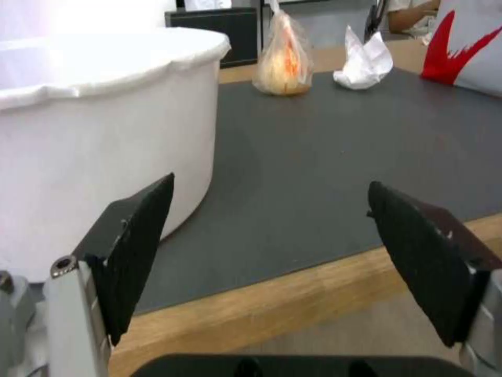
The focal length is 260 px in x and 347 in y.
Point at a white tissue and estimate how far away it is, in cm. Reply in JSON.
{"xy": [368, 64], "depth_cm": 39.1}
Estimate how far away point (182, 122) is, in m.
0.154
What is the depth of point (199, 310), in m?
0.144
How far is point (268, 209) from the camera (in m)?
0.204
